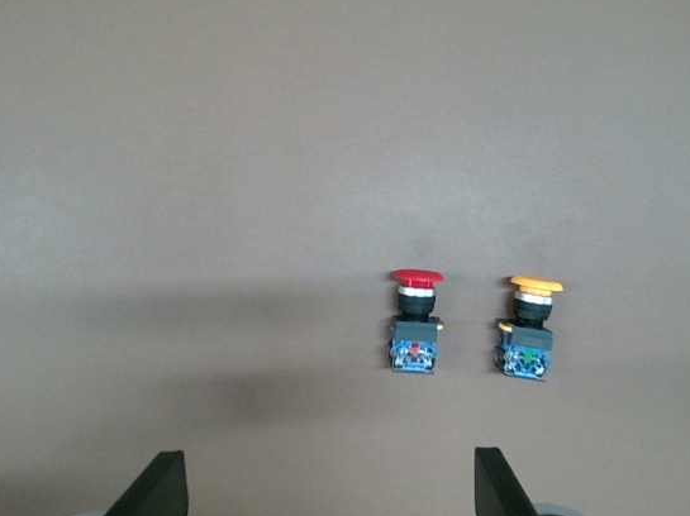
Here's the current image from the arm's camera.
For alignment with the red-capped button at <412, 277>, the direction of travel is right.
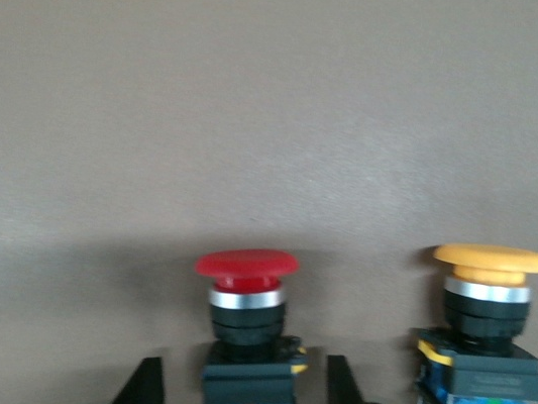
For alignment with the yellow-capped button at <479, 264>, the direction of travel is right.
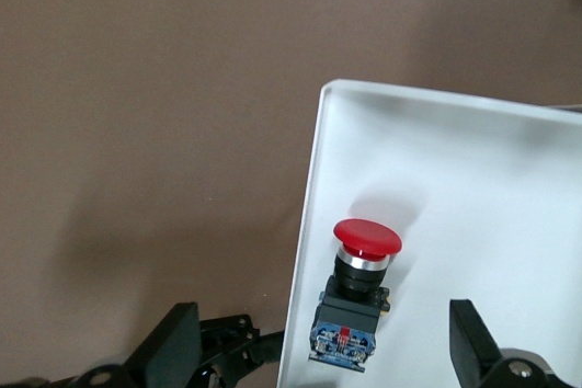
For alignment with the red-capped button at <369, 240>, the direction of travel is right.
